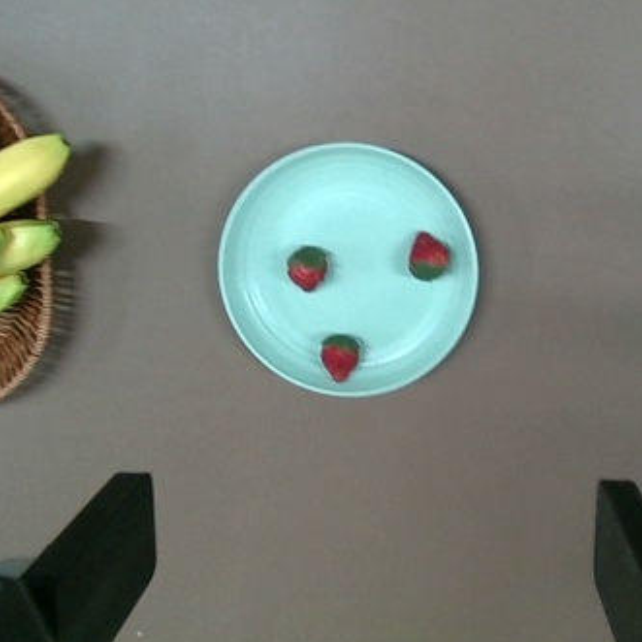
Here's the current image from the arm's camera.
the berries at x=307, y=266 offset from the fingertips along pointing direction: 403 mm
the plate at x=357, y=181 offset from the fingertips along pointing direction: 429 mm
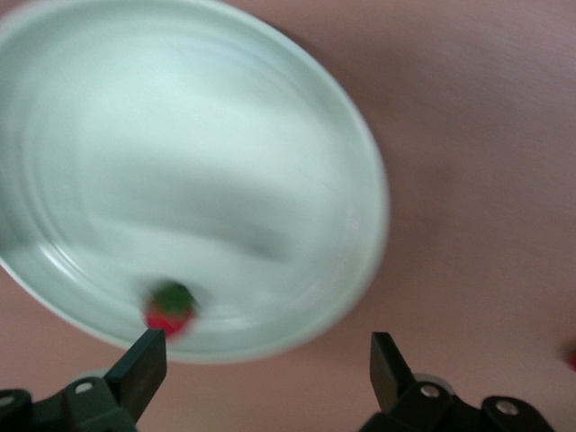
the plate at x=271, y=134 offset from the fingertips along pointing direction: 13 mm
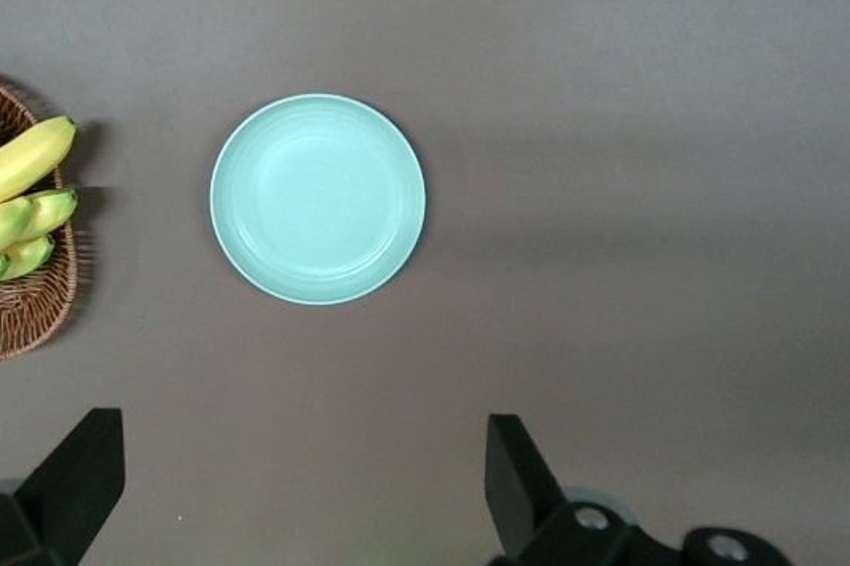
the pale mint-green plate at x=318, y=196 offset from the fingertips along pointing direction: 432 mm
